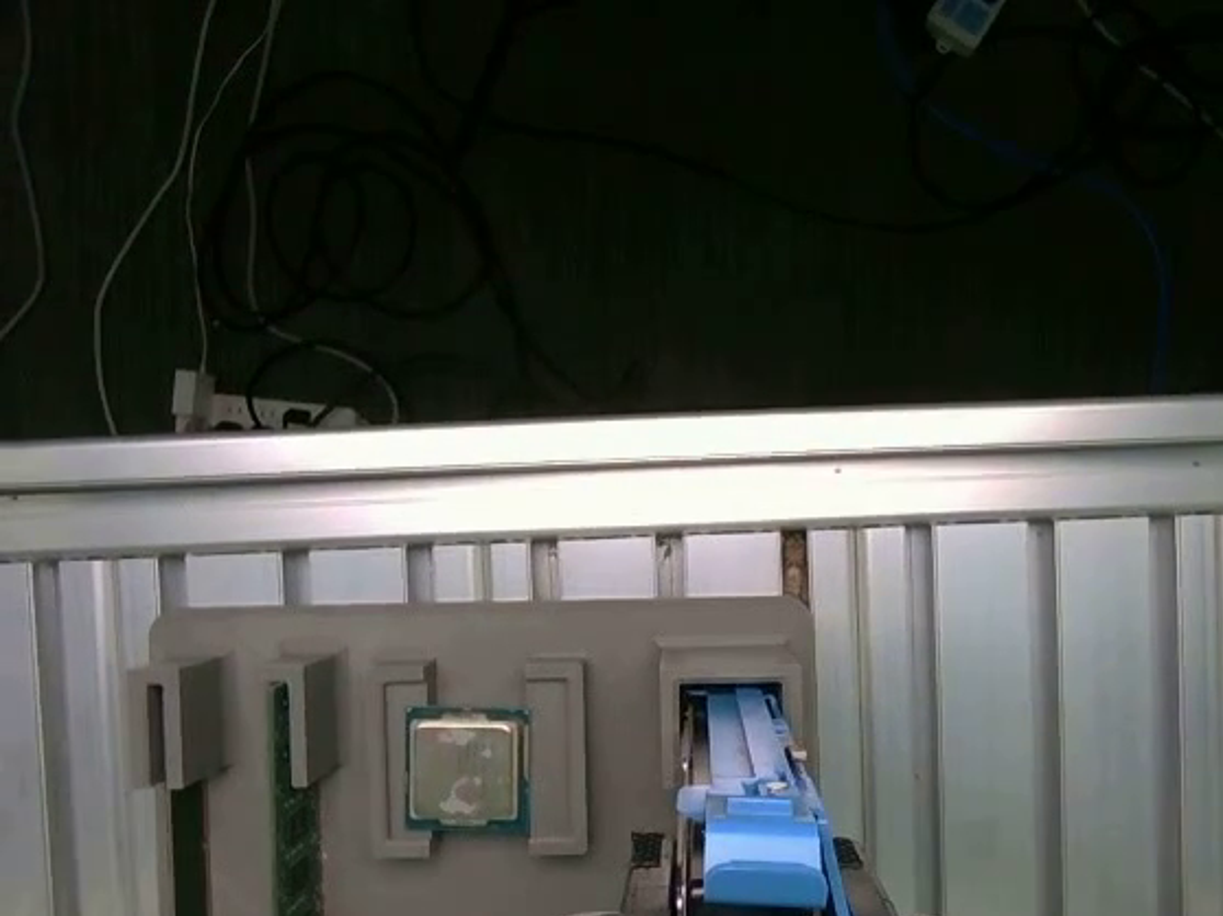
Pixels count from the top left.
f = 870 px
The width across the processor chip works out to 3.5 centimeters.
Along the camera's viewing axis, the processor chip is 26.1 centimeters out.
